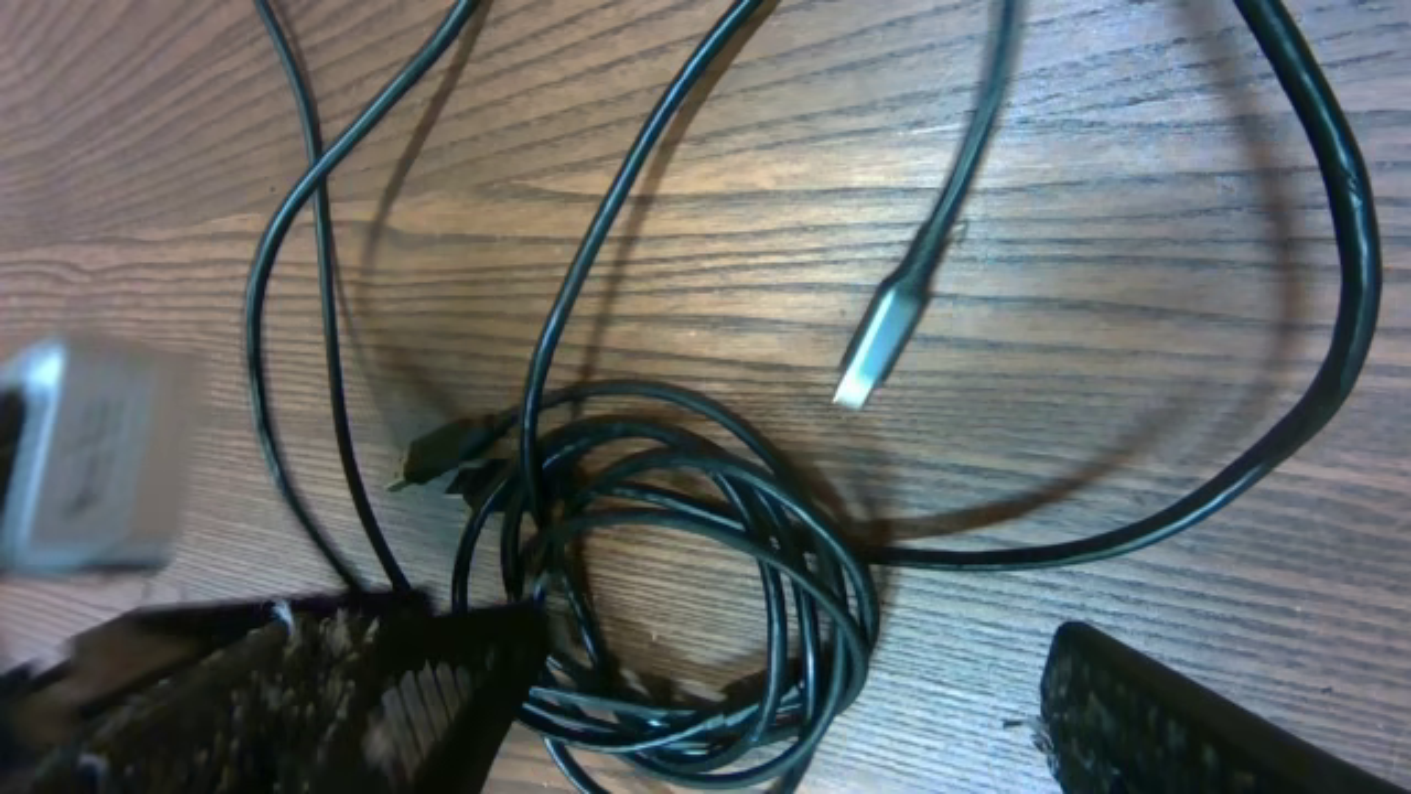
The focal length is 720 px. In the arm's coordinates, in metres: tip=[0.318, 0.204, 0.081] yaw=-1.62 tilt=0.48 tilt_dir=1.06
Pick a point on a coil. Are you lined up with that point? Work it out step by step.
Coil: at (664, 561)
Going straight down, the gripper lands at: (856, 464)
Offset right in the picture ≈ -0.053 m
Offset up in the picture ≈ -0.038 m
Picture right, in the arm's axes = (cos(yaw), sin(yaw)) = (cos(-1.62), sin(-1.62)) = (-0.049, -0.999)
Picture up, in the arm's axes = (-sin(yaw), cos(yaw)) = (0.999, -0.049)
Move = offset right * picture right + offset up * picture up = -0.053 * (-0.049, -0.999) + (-0.038) * (0.999, -0.049) = (-0.035, 0.055) m
Target = tip + move = (0.318, 0.204) + (-0.035, 0.055) = (0.283, 0.259) m
Length of the move = sqrt((-0.035)^2 + 0.055^2) = 0.065 m
Lined up (within 0.02 m)? 0.065 >= 0.02, so no
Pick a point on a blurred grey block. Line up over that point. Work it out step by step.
Blurred grey block: at (78, 451)
Going straight down, the gripper lands at: (856, 464)
Offset right in the picture ≈ -0.113 m
Offset up in the picture ≈ 0.017 m
Picture right, in the arm's axes = (cos(yaw), sin(yaw)) = (cos(-1.62), sin(-1.62)) = (-0.049, -0.999)
Picture up, in the arm's axes = (-sin(yaw), cos(yaw)) = (0.999, -0.049)
Move = offset right * picture right + offset up * picture up = -0.113 * (-0.049, -0.999) + 0.017 * (0.999, -0.049) = (0.023, 0.112) m
Target = tip + move = (0.318, 0.204) + (0.023, 0.112) = (0.341, 0.316) m
Length of the move = sqrt(0.023^2 + 0.112^2) = 0.114 m
Lined up before moving (within 0.02 m)? 0.114 >= 0.02, so no
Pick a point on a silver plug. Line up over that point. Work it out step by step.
Silver plug: at (882, 349)
Going straight down, the gripper lands at: (856, 464)
Offset right in the picture ≈ 0.006 m
Offset up in the picture ≈ 0.028 m
Picture right, in the arm's axes = (cos(yaw), sin(yaw)) = (cos(-1.62), sin(-1.62)) = (-0.049, -0.999)
Picture up, in the arm's axes = (-sin(yaw), cos(yaw)) = (0.999, -0.049)
Move = offset right * picture right + offset up * picture up = 0.006 * (-0.049, -0.999) + 0.028 * (0.999, -0.049) = (0.028, -0.007) m
Target = tip + move = (0.318, 0.204) + (0.028, -0.007) = (0.346, 0.197) m
Length of the move = sqrt(0.028^2 + (-0.007)^2) = 0.029 m
Lined up before moving (within 0.02 m)? 0.029 >= 0.02, so no
